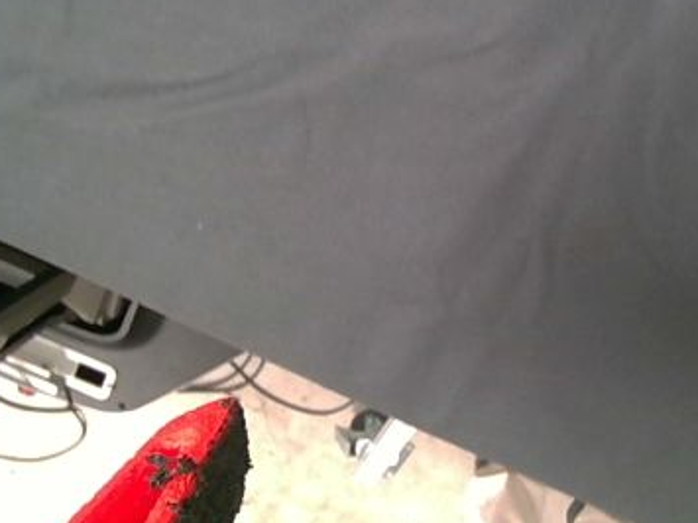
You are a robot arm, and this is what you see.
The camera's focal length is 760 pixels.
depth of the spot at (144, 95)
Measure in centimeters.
Roughly 24.1 centimeters.
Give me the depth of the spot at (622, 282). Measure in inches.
Roughly 9.5 inches.
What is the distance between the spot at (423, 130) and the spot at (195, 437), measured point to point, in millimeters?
Roughly 160 millimeters.
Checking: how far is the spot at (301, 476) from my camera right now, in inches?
Roughly 62.1 inches.
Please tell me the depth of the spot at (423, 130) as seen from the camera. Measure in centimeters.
Roughly 23.0 centimeters.
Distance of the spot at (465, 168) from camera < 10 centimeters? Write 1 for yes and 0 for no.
0
